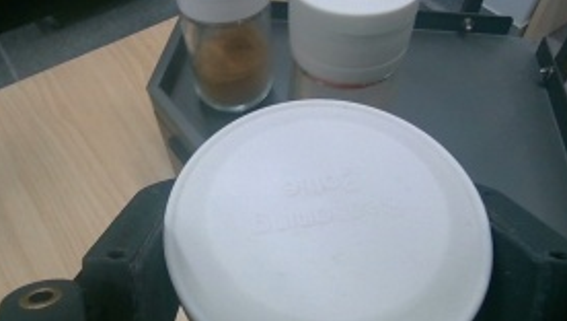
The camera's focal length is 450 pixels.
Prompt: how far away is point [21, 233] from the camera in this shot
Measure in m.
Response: around 0.430 meters

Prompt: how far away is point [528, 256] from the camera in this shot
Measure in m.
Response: around 0.071 meters

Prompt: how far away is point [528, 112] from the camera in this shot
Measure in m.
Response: around 0.348 meters

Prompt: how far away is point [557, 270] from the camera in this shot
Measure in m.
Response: around 0.068 meters

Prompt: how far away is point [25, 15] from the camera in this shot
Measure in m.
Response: around 1.577 meters

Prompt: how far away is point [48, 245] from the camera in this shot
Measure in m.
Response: around 0.421 meters

